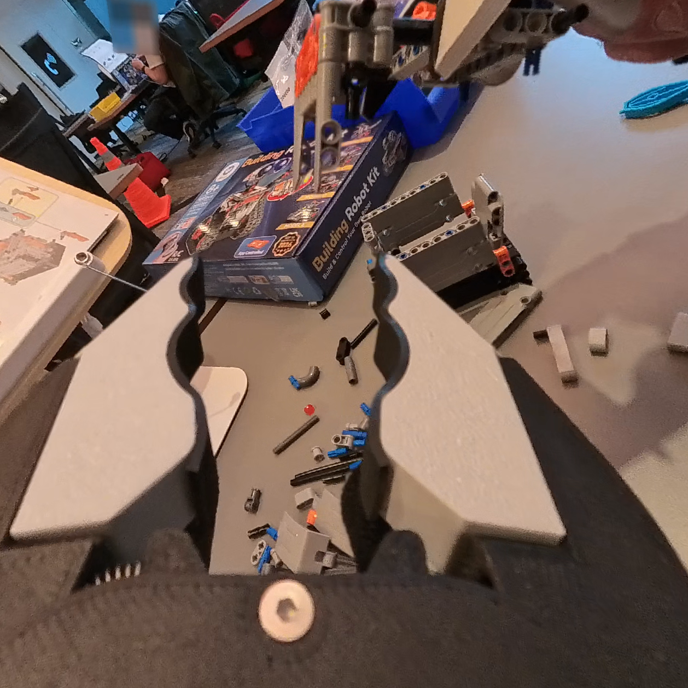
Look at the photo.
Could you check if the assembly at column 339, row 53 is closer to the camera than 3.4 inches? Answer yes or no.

No.

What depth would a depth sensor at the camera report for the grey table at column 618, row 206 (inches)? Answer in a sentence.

It's 13.1 inches away.

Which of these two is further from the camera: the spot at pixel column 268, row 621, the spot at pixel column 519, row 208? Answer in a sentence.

The spot at pixel column 519, row 208 sits farther back.

